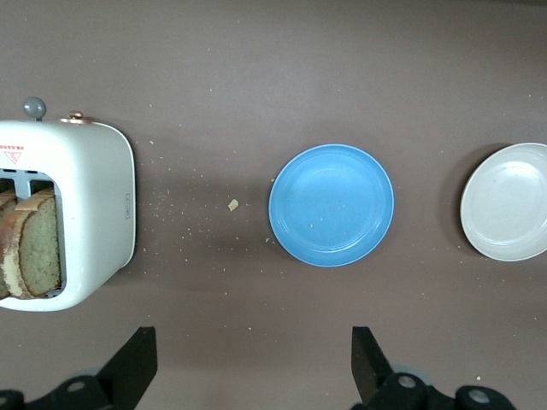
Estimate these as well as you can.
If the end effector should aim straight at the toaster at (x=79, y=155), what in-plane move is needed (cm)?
Left by 20.9 cm, then up by 10.3 cm
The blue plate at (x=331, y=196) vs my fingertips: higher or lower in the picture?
Higher
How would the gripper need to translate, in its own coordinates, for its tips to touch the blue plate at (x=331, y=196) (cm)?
Right by 9.8 cm, then up by 4.9 cm, then forward by 37.9 cm
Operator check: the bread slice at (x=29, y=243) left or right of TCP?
Left
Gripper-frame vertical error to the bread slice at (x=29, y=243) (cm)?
Up by 1.4 cm
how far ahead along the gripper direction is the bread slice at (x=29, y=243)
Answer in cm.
16.5 cm
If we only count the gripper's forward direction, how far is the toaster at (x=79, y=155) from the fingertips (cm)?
20.9 cm
